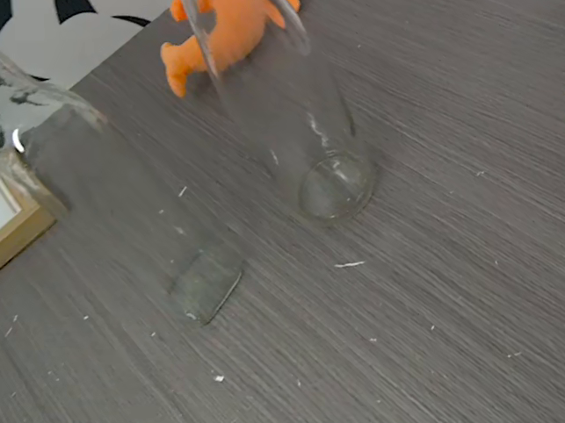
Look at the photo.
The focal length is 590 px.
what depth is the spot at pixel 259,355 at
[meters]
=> Approx. 0.455 metres.
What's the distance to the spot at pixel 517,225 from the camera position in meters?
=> Approx. 0.415 metres.
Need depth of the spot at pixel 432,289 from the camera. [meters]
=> Approx. 0.421 metres.
